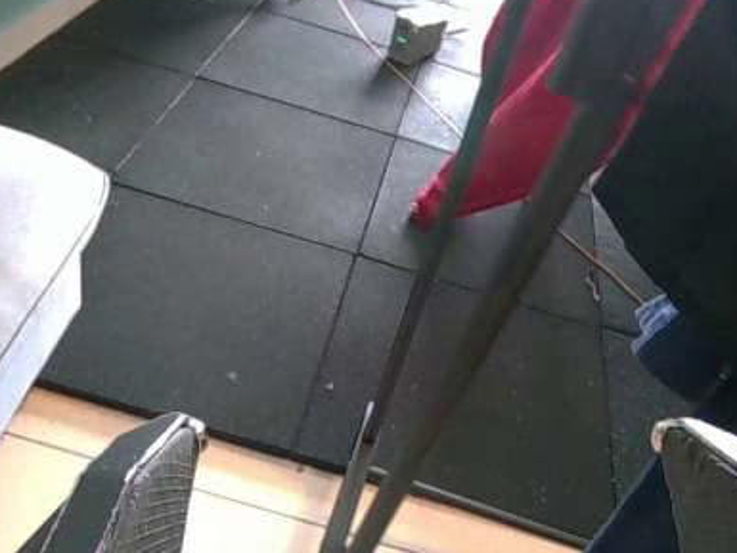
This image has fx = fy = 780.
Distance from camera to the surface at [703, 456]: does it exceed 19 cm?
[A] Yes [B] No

[B]

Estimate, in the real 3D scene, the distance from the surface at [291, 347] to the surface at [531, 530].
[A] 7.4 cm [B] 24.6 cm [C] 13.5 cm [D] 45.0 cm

[D]

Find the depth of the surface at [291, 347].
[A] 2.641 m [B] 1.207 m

[B]

